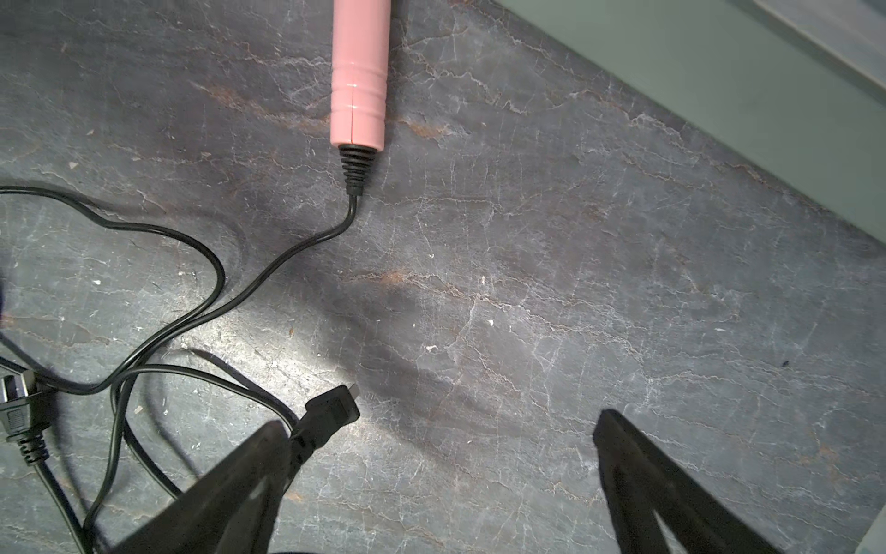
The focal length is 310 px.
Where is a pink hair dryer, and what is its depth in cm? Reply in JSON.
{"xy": [361, 18], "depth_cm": 18.0}
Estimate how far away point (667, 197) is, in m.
0.23
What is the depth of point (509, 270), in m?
0.23
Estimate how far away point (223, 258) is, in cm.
21.8
